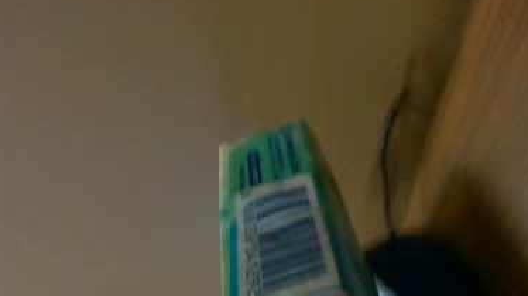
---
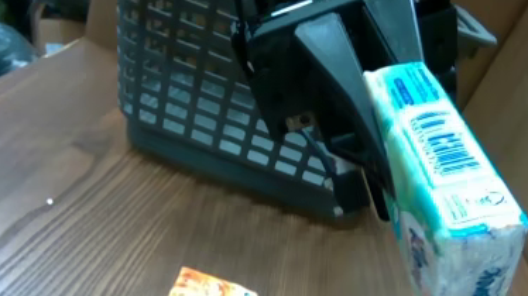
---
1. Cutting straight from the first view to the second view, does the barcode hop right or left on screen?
Right
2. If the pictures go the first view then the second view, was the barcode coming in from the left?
Yes
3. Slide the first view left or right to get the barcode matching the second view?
Right
